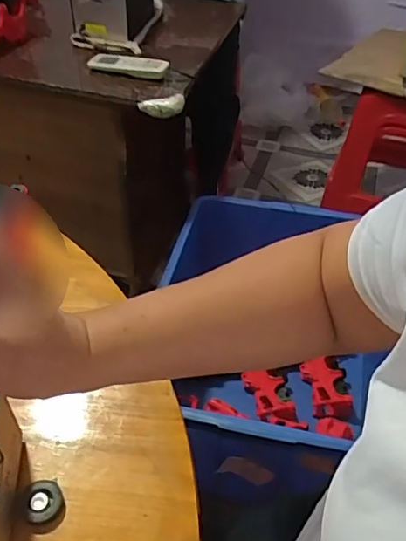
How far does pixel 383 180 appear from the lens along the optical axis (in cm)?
220.2

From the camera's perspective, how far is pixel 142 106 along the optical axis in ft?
3.308

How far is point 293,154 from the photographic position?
7.422 feet

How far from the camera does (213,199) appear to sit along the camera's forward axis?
1267 millimetres

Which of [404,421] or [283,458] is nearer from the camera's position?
[404,421]

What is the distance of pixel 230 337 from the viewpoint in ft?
1.059

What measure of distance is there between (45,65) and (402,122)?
0.893m

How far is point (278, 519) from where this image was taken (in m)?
1.177

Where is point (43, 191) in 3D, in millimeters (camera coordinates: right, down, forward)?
(-404, -199, 1334)

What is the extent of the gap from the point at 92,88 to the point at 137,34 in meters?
0.242

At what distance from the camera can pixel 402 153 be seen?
6.109 feet

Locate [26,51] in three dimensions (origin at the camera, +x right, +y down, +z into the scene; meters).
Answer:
(-0.387, -0.481, 1.175)

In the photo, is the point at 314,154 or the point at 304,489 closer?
the point at 304,489

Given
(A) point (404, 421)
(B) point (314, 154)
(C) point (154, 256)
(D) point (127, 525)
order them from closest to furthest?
(A) point (404, 421) < (D) point (127, 525) < (C) point (154, 256) < (B) point (314, 154)

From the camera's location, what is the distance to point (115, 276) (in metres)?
1.487

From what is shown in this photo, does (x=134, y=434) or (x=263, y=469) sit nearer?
(x=134, y=434)

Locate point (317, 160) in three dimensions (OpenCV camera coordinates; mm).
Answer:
(479, -457, 2229)

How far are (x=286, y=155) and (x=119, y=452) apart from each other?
77.33 inches

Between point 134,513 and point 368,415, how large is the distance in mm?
232

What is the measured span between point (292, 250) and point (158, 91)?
747 millimetres

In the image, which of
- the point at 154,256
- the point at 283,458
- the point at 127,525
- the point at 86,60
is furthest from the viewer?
the point at 154,256

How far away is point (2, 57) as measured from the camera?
1120 mm

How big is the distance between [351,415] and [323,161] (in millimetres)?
1293
